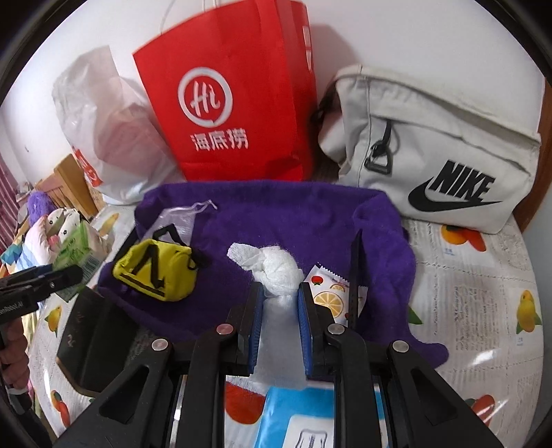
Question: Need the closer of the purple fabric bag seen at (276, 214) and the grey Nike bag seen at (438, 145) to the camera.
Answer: grey Nike bag

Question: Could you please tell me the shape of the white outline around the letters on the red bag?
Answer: A circle

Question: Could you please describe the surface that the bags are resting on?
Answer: They are on a light-coloured surface or cloth printed with colourful fruit.

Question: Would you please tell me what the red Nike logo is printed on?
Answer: The Nike logo is actually black, and it is on the pale grey bag at the right.

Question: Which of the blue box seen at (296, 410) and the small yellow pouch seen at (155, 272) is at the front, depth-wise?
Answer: blue box

